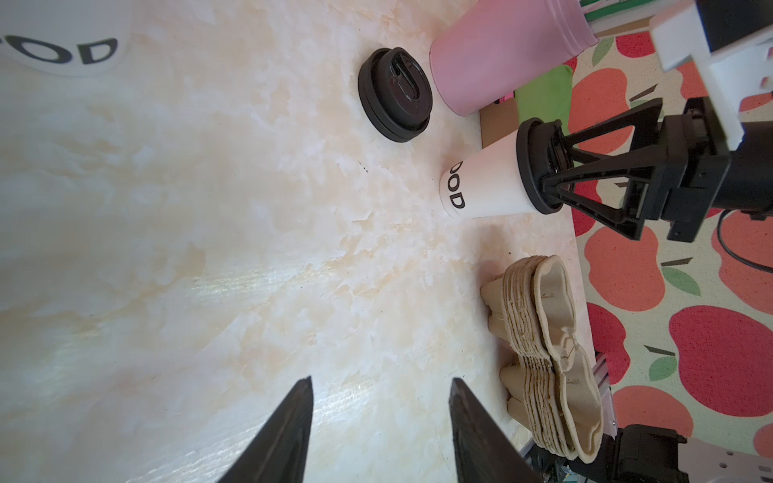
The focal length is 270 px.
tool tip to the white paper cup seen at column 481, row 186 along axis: 213 mm
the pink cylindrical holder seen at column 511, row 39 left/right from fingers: right 137 mm
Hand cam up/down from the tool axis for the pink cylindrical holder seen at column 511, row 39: up
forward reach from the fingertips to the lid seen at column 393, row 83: 236 mm
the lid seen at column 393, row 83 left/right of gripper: right
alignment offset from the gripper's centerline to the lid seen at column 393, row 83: right 12 mm, up 94 mm
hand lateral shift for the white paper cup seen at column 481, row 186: right 106 mm
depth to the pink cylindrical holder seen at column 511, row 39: 284 mm
